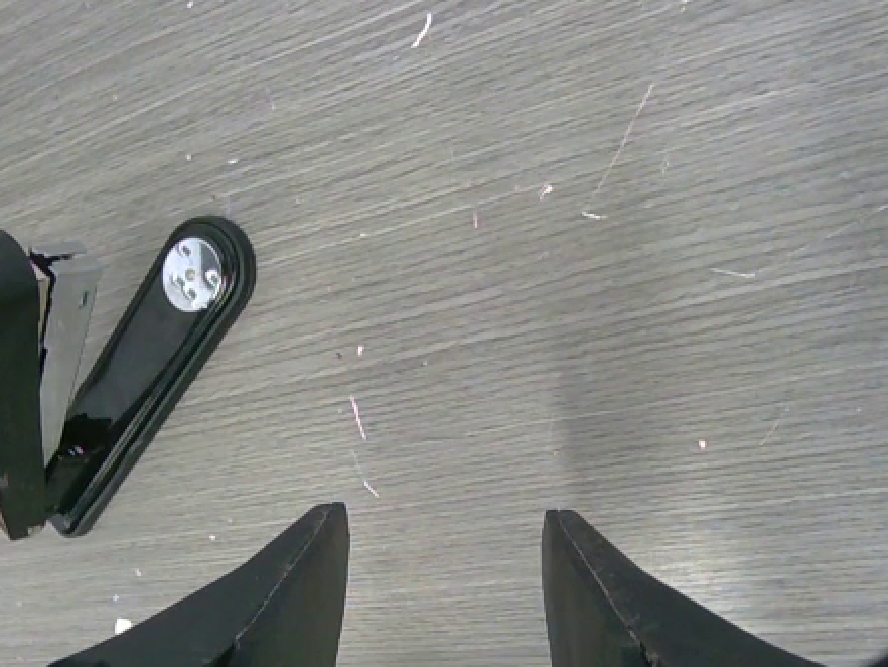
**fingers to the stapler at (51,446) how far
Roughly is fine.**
~8 inches

